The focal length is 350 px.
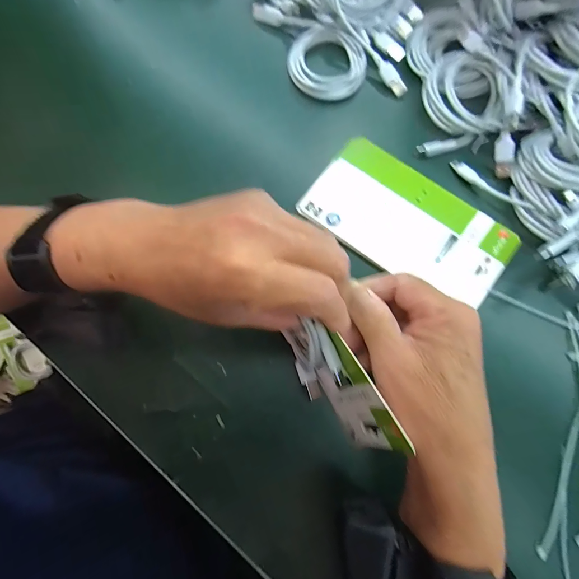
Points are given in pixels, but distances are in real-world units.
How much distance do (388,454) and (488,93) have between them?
351 mm

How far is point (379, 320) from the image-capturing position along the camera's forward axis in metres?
0.23

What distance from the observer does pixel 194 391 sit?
298 millimetres

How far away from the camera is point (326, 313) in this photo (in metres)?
0.17

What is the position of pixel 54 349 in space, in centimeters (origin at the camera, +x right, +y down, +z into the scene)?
(-20.7, 5.3, 30.6)

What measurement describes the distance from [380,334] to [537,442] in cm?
28.3

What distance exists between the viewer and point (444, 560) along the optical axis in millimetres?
186

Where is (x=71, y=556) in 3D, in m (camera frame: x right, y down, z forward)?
(-0.143, 0.176, 0.229)

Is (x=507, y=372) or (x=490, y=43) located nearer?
(x=490, y=43)

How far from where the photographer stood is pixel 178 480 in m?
0.28

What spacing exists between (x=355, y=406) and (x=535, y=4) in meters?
0.36

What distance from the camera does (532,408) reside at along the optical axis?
0.38 metres

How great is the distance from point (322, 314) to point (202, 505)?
0.20 m

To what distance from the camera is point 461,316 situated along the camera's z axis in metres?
0.21

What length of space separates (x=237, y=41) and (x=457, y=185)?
1.168 feet

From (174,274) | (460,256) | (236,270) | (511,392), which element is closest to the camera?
(236,270)

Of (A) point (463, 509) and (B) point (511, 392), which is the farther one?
(B) point (511, 392)

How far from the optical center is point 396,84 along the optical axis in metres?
0.35

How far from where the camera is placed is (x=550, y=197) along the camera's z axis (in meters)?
0.30

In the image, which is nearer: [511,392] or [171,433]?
[171,433]

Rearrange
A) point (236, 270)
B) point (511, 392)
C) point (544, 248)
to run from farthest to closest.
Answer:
1. point (511, 392)
2. point (544, 248)
3. point (236, 270)

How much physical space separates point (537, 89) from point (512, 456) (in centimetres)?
36.2

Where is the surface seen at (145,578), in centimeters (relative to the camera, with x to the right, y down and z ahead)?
(-10.5, 21.1, 25.4)
